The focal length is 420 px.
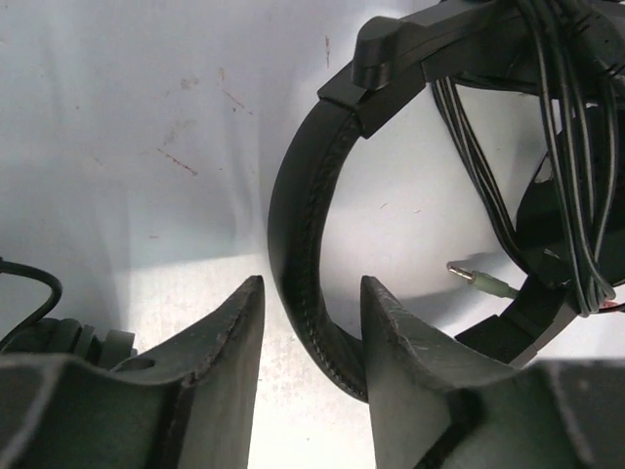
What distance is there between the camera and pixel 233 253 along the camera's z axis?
0.160 m

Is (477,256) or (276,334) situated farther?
(477,256)

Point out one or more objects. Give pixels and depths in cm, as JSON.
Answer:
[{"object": "jack plug", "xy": [479, 279], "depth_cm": 21.1}, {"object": "headband", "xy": [303, 215], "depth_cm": 12.6}]

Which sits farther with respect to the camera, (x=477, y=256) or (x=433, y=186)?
(x=477, y=256)

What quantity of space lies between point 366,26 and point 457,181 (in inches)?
4.23

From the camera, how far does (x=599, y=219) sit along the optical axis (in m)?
0.145

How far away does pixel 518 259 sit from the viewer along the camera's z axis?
0.215 m

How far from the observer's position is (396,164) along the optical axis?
17.9 cm

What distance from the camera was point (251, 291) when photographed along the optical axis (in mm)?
123

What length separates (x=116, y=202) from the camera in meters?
0.138

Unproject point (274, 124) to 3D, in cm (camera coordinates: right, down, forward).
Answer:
(-1.4, -4.0, 15.2)

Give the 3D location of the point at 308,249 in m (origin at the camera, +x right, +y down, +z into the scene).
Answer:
(-0.001, 0.005, 0.129)

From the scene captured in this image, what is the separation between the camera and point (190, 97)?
5.42 inches

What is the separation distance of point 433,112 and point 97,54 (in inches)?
5.04

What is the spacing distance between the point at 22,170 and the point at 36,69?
0.029 metres

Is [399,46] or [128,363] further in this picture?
[399,46]

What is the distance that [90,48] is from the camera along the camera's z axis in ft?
0.402

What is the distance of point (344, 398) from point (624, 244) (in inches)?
5.48
